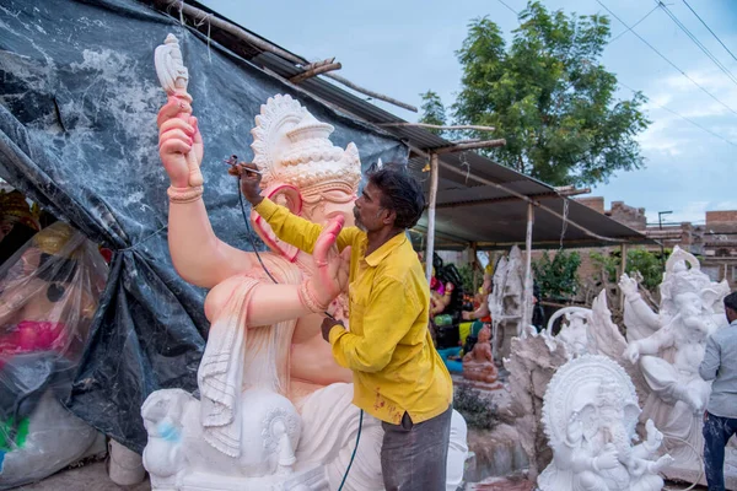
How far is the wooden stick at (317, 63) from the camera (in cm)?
372.7
